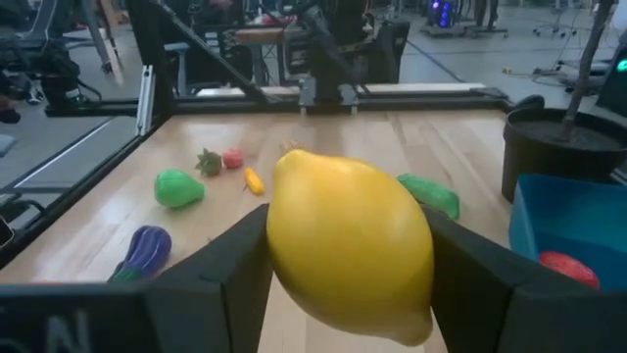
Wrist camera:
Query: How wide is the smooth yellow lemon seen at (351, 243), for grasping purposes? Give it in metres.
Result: 0.043 m
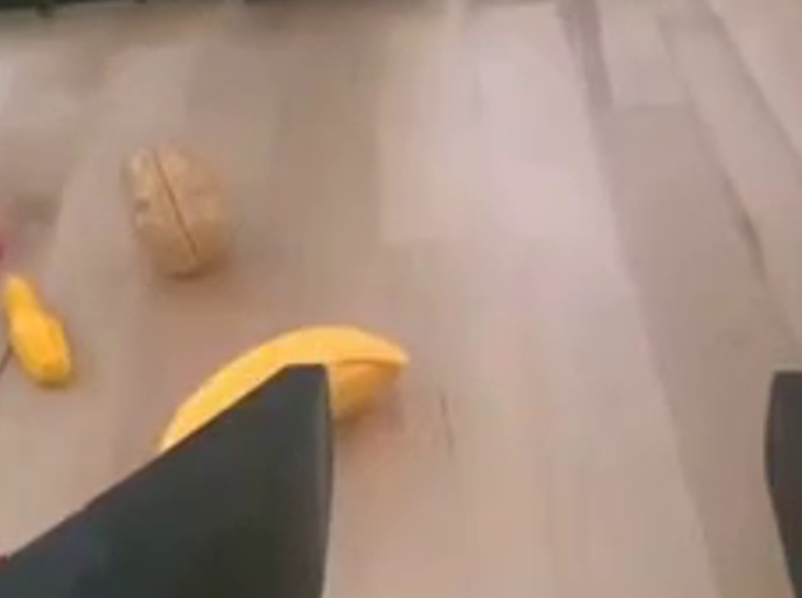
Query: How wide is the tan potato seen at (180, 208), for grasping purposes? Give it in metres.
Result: 0.035 m
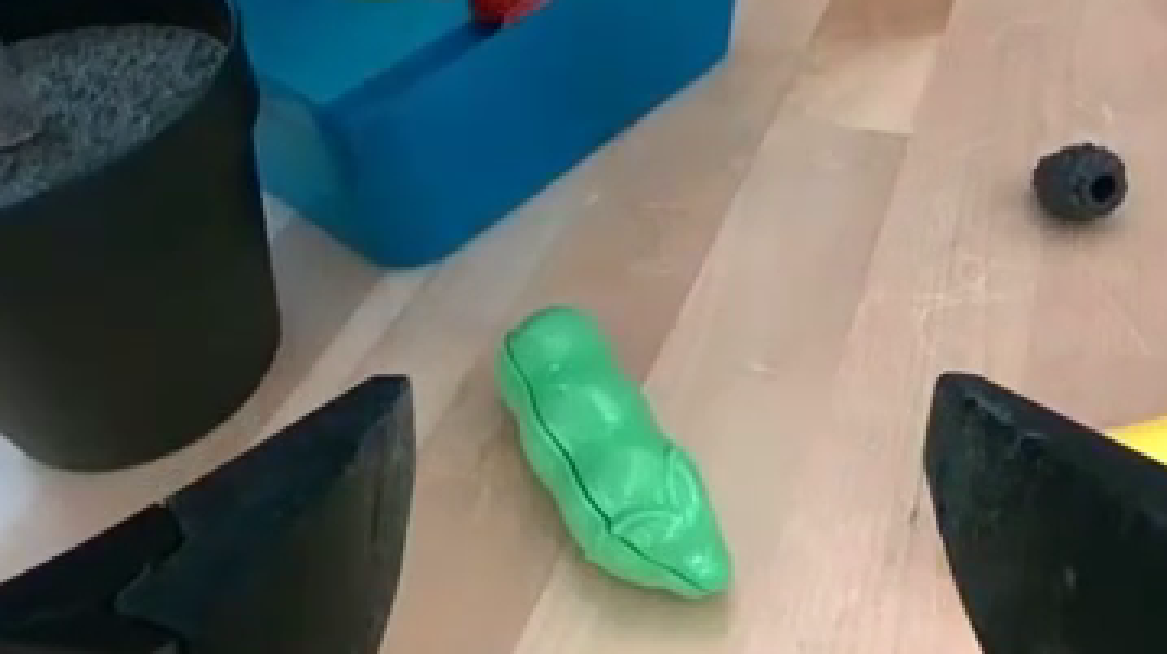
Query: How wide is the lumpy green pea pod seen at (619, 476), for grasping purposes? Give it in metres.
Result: 0.028 m
